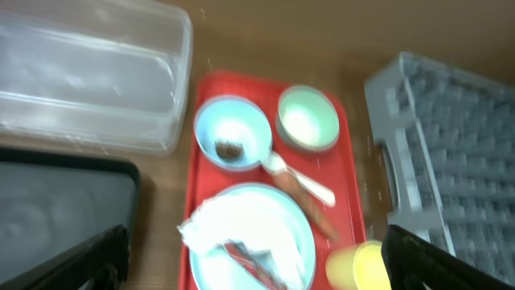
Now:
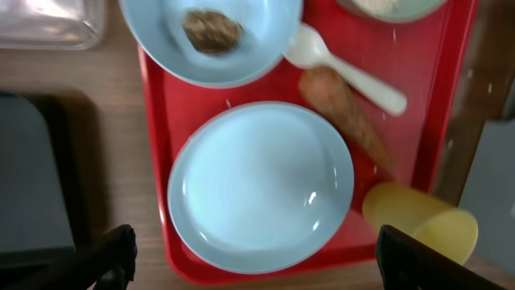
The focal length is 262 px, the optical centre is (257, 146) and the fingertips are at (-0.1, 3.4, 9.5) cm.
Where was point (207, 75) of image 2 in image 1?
[224, 164]
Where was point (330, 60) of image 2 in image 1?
[288, 169]
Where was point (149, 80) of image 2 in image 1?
[193, 164]
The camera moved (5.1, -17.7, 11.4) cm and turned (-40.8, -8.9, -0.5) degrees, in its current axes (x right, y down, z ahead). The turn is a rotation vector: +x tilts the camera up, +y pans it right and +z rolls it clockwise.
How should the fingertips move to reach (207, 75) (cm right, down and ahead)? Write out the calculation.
In image 1: (224, 164)
Lens distortion: small
Corrected for the turn = (224, 164) rotated by (40.8, 8.9, 0.5) degrees = (265, -50)
Disparity in y = -50 - 75 = -125 px
Pixels from centre = -50 - 146 = -196 px
Depth = (focal length * move down - pixels from centre * move ahead) / disparity = (262 * (-17.7) - (-196) * 11.4) / (-125) = (-4637.4 - (-2234.4)) / (-125) = -2403 / (-125) = 19.2 cm
Right of the camera = (x - centre x) * depth / focal length = (207 - 257) * 19.2 / 262 = -3.7 cm
Down from the camera = (y - centre y) * depth / focal length = (75 - 146) * 19.2 / 262 = -5.2 cm
Offset = (right, down, depth) - fingertips = (-3.7, -5.2, 19.2) - (-0.1, 3.4, 9.5) = (-3.6, -8.6, 9.7) cm
Between the fingers? no
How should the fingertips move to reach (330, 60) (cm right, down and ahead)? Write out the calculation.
In image 1: (288, 169)
Lens distortion: small
Corrected for the turn = (288, 169) rotated by (40.8, 8.9, 0.5) degrees = (346, -46)
Disparity in y = -46 - 60 = -106 px
Pixels from centre = -46 - 146 = -192 px
Depth = (focal length * move down - pixels from centre * move ahead) / disparity = (262 * (-17.7) - (-192) * 11.4) / (-106) = (-4637.4 - (-2188.8)) / (-106) = -2448.6 / (-106) = 23.1 cm
Right of the camera = (x - centre x) * depth / focal length = (330 - 257) * 23.1 / 262 = 6.4 cm
Down from the camera = (y - centre y) * depth / focal length = (60 - 146) * 23.1 / 262 = -7.6 cm
Offset = (right, down, depth) - fingertips = (6.4, -7.6, 23.1) - (-0.1, 3.4, 9.5) = (6.5, -11.0, 13.6) cm
Between the fingers? no
